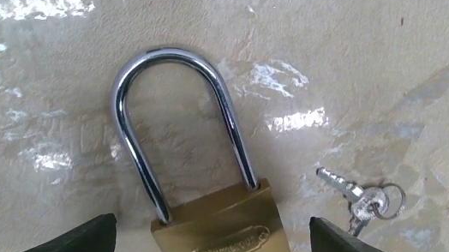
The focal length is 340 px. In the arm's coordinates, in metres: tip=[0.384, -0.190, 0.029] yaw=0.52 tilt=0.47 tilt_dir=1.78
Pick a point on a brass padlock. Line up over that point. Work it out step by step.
Brass padlock: at (223, 247)
Where the gripper would land: (211, 223)
Offset right in the picture ≈ 0.005 m
Offset up in the picture ≈ -0.012 m
Picture right, in the arm's axes = (cos(yaw), sin(yaw)) = (cos(0.52), sin(0.52)) = (0.868, 0.497)
Picture up, in the arm's axes = (-sin(yaw), cos(yaw)) = (-0.497, 0.868)
Move = offset right × picture right + offset up × picture up = 0.005 × (0.868, 0.497) + (-0.012) × (-0.497, 0.868) = (0.010, -0.008) m
Goal = tip + move = (0.384, -0.190) + (0.010, -0.008) = (0.394, -0.198) m
Distance to move = √(0.010² + (-0.008)²) = 0.013 m
Already lined up (within 0.02 m)? 0.013 < 0.02, so yes
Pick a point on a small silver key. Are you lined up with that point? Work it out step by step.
Small silver key: at (350, 189)
Where the gripper would land: (211, 223)
Offset right in the picture ≈ 0.072 m
Offset up in the picture ≈ 0.006 m
Picture right, in the arm's axes = (cos(yaw), sin(yaw)) = (cos(0.52), sin(0.52)) = (0.868, 0.497)
Picture up, in the arm's axes = (-sin(yaw), cos(yaw)) = (-0.497, 0.868)
Move = offset right × picture right + offset up × picture up = 0.072 × (0.868, 0.497) + 0.006 × (-0.497, 0.868) = (0.060, 0.041) m
Goal = tip + move = (0.384, -0.190) + (0.060, 0.041) = (0.444, -0.149) m
Distance to move = √(0.060² + 0.041²) = 0.073 m
Lined up (within 0.02 m)? 0.073 ≥ 0.02, so no
